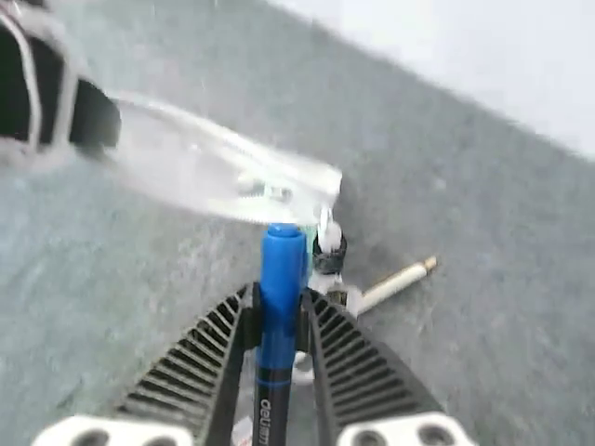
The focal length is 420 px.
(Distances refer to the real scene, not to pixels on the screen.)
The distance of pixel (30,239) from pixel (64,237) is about 0.027 meters.
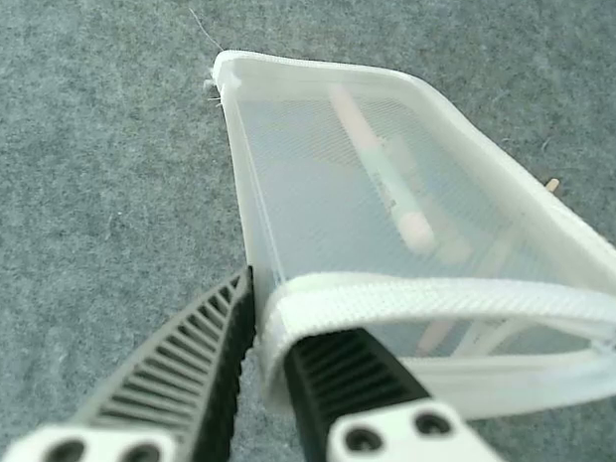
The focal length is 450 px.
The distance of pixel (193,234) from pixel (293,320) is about 0.154 meters.
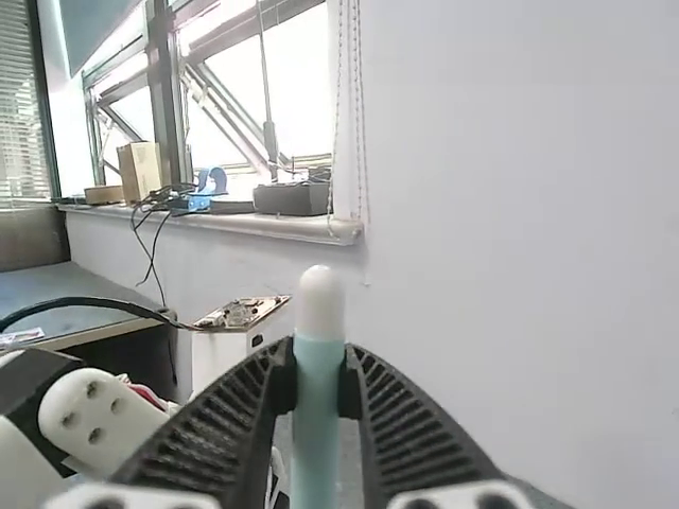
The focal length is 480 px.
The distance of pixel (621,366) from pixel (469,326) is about 0.159 meters.
